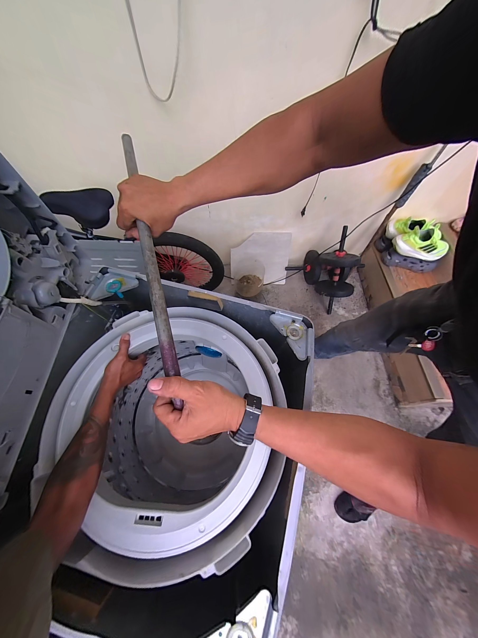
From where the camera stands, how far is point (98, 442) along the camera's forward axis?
383mm

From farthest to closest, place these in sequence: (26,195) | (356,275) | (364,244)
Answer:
(356,275)
(364,244)
(26,195)

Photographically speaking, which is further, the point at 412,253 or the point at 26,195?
the point at 412,253

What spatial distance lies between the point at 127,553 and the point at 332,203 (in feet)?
4.63

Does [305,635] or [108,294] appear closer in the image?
[108,294]

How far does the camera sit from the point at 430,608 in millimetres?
793

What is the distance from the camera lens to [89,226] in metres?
0.79

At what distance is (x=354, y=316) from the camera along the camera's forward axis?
132.0cm

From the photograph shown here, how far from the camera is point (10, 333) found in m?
0.32

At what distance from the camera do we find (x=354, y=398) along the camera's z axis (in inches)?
44.30

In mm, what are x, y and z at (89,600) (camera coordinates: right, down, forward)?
(-219, 412, 308)

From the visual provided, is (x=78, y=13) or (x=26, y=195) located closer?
(x=26, y=195)

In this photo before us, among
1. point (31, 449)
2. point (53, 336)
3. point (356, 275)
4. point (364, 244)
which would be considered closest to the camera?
point (53, 336)

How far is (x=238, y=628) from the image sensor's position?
28.0cm

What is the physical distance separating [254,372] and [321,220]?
1055mm

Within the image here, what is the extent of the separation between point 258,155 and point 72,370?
0.56 meters

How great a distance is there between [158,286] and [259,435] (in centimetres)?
25.7

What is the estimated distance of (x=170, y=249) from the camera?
1067 millimetres

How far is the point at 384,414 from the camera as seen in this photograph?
1096 mm

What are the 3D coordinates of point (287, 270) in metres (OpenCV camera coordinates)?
(0.308, -0.311, 1.343)

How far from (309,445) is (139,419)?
698 millimetres

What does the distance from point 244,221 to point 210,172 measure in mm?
906

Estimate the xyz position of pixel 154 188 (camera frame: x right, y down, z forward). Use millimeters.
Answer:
(-144, -221, 356)
